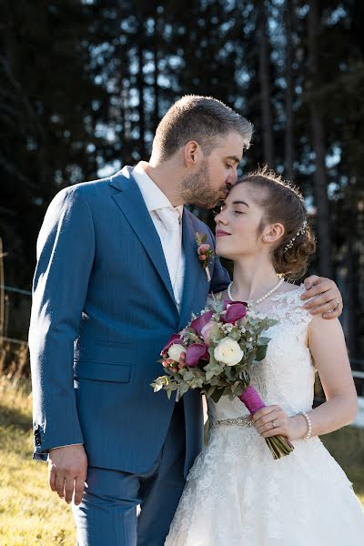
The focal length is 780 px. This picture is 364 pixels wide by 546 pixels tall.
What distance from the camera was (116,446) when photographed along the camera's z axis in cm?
288

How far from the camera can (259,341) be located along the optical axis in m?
2.84

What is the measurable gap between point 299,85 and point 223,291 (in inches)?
572

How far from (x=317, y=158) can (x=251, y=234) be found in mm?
12990

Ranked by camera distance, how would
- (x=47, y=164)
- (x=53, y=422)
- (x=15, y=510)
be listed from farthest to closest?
(x=47, y=164) → (x=15, y=510) → (x=53, y=422)

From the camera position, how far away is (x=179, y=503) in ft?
10.3

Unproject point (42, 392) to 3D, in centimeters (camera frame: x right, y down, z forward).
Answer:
(-50, 42, 277)

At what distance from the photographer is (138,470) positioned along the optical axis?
2.90 metres

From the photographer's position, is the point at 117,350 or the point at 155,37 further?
the point at 155,37

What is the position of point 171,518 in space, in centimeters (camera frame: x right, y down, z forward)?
(-4, 99, 315)

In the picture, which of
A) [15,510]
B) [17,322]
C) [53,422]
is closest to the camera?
[53,422]

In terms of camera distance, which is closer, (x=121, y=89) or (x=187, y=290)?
(x=187, y=290)

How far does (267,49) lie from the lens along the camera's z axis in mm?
16953

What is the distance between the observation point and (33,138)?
16.4 meters

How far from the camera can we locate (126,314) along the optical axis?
2955 millimetres

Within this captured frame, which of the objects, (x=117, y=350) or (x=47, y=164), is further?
(x=47, y=164)

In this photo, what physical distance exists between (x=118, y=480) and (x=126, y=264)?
2.62 ft

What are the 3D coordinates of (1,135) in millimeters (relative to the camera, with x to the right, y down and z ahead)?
(-3563, -2719, 15398)

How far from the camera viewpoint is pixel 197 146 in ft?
10.6

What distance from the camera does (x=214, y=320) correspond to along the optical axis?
279 centimetres

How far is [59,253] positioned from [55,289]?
0.44 feet

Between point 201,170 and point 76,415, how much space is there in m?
1.15

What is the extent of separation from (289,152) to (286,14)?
2982mm
